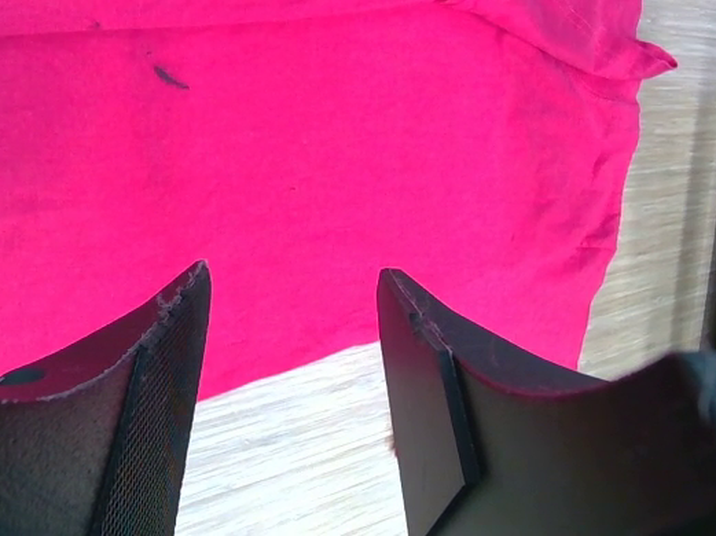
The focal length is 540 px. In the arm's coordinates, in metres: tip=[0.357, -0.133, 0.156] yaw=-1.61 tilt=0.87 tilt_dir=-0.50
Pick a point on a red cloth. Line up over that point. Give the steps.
Red cloth: at (412, 65)
Spot straight below the gripper: (170, 214)
Offset right in the image ≈ 0.148 m
Offset up in the image ≈ 0.083 m
Image right, in the arm's axes = (cos(yaw), sin(yaw)) = (cos(-1.61), sin(-1.61)) = (-0.039, -0.999)
Image up, in the arm's axes = (-sin(yaw), cos(yaw)) = (0.999, -0.039)
Move = offset right × image right + offset up × image up = 0.148 × (-0.039, -0.999) + 0.083 × (0.999, -0.039) = (0.077, -0.151) m
Target = tip + move = (0.357, -0.133) + (0.077, -0.151) = (0.434, -0.284) m
Length of the move = √(0.077² + (-0.151)²) = 0.169 m
Lined up before the move (within 0.02 m)? 0.169 ≥ 0.02, so no
